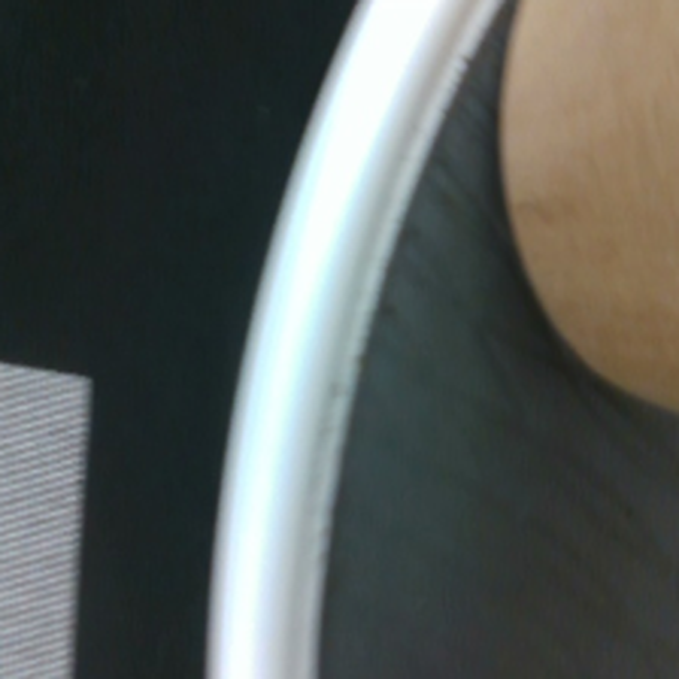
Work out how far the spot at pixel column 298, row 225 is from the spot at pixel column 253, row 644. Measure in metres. 0.05 m
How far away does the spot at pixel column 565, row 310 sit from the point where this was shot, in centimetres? 11 cm
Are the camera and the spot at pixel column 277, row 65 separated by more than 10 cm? Yep
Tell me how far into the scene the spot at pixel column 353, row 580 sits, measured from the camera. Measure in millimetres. 131 mm
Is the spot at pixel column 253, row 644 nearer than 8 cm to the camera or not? Nope
